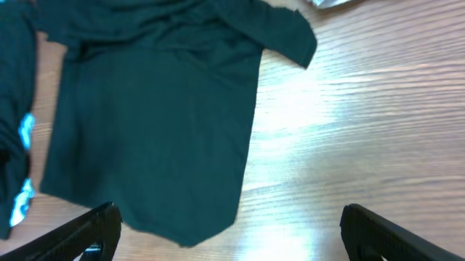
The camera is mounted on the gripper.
**State whether the shirt at (x=160, y=124) appears left or right of the gripper.
[A] right [B] left**
B

**Robot self-check: advance 30 in in gripper direction; still short of the shirt at (x=160, y=124)?
[A] No [B] Yes**
A

